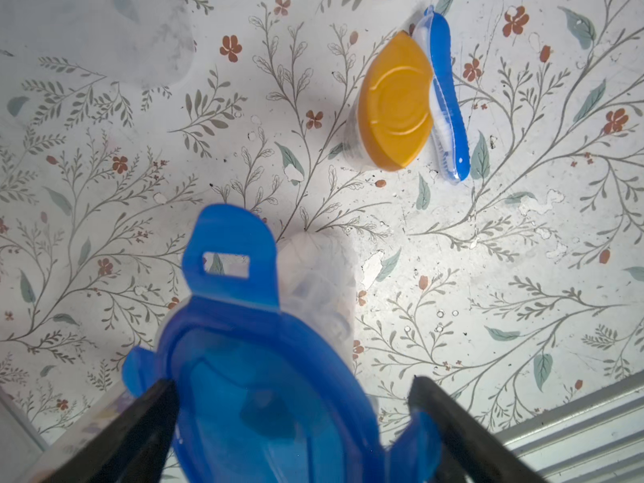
<question>i need the depth for the lid at (394,109)</question>
<answer>Approx. 4.0 inches.</answer>
<question>Distance and direction, both horizontal and vertical, from the gripper's aim to the lid at (394,109)?</question>
<answer>1.4 inches to the right, 3.3 inches up.</answer>
